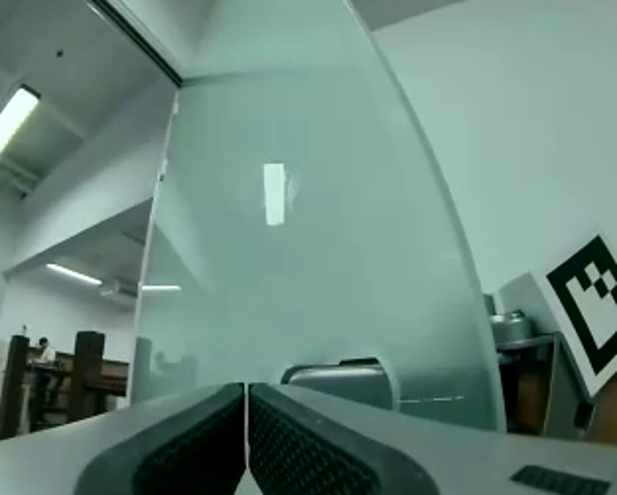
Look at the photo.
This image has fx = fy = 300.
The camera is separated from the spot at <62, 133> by 2.7 m.
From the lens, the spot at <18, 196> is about 3.0 m away.
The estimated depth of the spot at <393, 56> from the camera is 1.3 m.
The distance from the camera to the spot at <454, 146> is 1.0 m.
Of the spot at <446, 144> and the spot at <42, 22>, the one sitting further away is the spot at <42, 22>.
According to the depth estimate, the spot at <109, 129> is 2.6 m from the camera.
